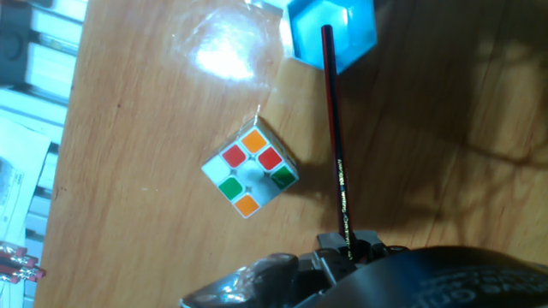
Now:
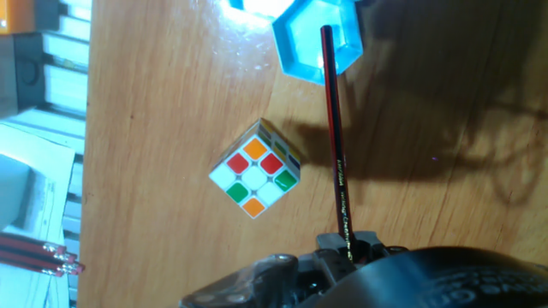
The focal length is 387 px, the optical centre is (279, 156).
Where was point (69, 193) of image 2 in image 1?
[38, 187]
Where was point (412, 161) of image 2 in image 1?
[408, 170]
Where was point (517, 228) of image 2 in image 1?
[507, 246]
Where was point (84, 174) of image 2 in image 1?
[58, 165]
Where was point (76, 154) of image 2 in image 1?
[52, 143]
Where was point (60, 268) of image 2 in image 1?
[16, 273]
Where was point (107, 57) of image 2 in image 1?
[100, 39]
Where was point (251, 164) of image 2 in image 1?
[248, 158]
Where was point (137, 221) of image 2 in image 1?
[112, 221]
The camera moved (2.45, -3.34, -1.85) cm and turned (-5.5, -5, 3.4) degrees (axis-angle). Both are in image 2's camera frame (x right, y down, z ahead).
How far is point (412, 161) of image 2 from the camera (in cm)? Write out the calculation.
Same point in image 1: (408, 170)
Lens distortion: small
Corrected for the turn = (408, 170) rotated by (5.5, 5, -3.4) degrees = (447, 124)
Disparity in y = 124 - 161 = -37 px
Pixels from centre = 124 - 156 = -32 px
Depth = (focal length · move down - pixels from centre · move ahead) / disparity = (387 · (-3.34) - (-32) · (-1.85)) / (-37) = (-1292.58 - 59.2) / (-37) = -1351.78 / (-37) = 36.5 cm
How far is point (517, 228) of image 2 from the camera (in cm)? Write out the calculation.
Same point in image 1: (507, 246)
Lens distortion: small
Corrected for the turn = (507, 246) rotated by (5.5, 5, -3.4) degrees = (555, 196)
Disparity in x = 555 - 517 = 38 px
Pixels from centre = 555 - 279 = 276 px
Depth = (focal length · move right - pixels from centre · move ahead) / disparity = (387 · 2.45 - 276 · (-1.85)) / 38 = (948.15 - (-510.6)) / 38 = 1458.75 / 38 = 38.4 cm
